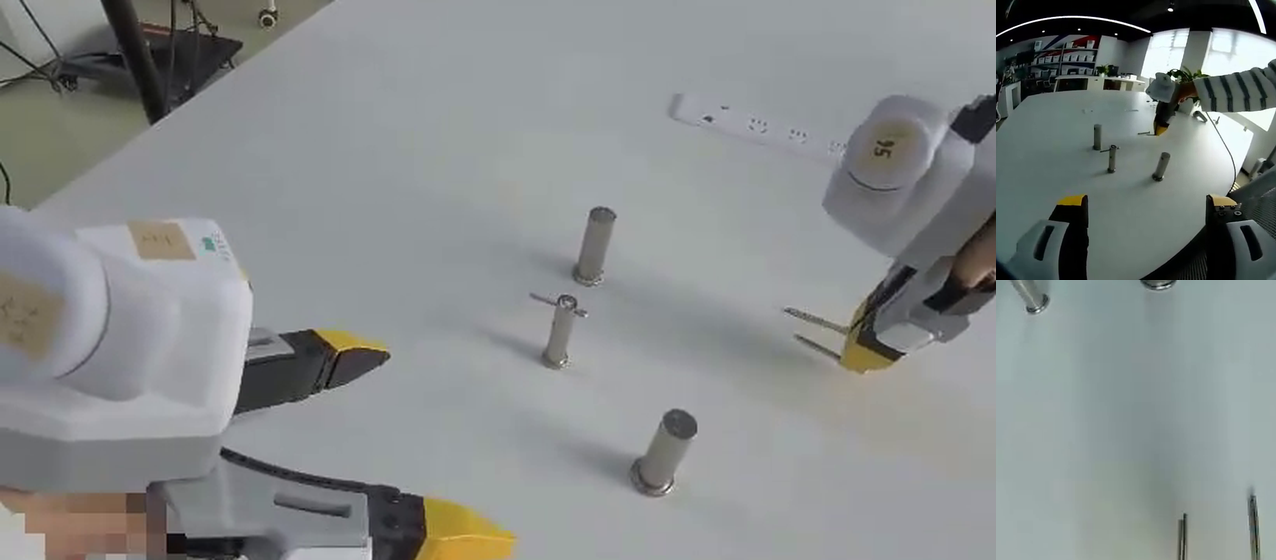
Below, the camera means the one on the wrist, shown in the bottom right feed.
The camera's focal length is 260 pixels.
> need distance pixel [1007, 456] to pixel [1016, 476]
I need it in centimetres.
1.5
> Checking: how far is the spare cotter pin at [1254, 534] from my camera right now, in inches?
4.9
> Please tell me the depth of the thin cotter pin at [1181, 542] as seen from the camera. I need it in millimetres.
129
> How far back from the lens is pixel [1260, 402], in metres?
0.145
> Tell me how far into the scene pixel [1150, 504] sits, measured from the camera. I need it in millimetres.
137
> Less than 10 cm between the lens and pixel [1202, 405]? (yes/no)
No
